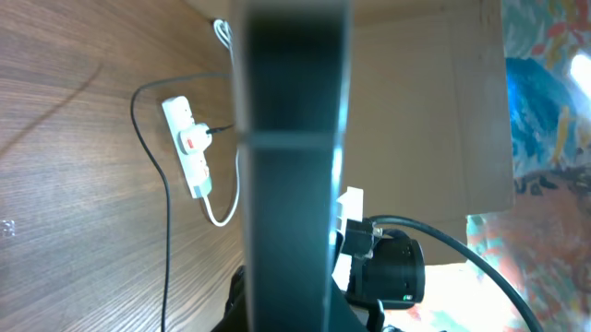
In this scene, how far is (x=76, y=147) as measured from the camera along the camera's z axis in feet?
1.212

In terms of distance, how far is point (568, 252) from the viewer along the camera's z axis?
7.026 ft

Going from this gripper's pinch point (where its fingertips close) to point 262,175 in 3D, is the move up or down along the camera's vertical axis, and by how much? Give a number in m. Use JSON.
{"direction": "up", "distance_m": 0.032}

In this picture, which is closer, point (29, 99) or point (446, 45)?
point (29, 99)

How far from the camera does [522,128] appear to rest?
2168 mm

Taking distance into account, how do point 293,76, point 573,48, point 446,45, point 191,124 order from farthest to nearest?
1. point 573,48
2. point 446,45
3. point 191,124
4. point 293,76

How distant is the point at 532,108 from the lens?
215.3 cm

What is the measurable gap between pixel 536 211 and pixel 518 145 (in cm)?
50.5

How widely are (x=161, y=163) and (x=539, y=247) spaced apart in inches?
105.37

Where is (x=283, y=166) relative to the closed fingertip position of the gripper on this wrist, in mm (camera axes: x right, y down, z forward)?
(-1, -34, -42)

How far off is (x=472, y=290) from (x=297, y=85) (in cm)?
283.7

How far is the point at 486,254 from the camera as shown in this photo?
224.4 centimetres

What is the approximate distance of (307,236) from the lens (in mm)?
59

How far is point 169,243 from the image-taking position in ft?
1.725

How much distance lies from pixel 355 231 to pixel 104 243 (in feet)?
1.229

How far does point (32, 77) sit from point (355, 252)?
15.26 inches

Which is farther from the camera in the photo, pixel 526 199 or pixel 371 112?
pixel 526 199

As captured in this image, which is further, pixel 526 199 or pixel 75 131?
pixel 526 199

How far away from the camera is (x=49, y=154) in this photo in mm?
336

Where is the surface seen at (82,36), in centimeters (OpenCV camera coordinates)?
(-28.2, -17.3, 39.2)

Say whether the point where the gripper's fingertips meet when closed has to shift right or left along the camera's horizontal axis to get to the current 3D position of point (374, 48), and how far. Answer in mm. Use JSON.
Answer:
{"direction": "right", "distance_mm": 237}

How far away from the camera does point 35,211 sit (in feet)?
1.037

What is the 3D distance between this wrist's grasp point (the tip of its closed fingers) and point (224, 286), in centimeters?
68.9

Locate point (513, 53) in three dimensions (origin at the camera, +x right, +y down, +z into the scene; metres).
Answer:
(1.590, -0.825, 2.163)

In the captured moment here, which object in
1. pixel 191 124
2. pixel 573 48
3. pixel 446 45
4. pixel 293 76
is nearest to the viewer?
pixel 293 76

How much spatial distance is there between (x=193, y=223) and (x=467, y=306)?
8.320ft

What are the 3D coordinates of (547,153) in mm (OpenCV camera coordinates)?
(1820, -96, 2147)
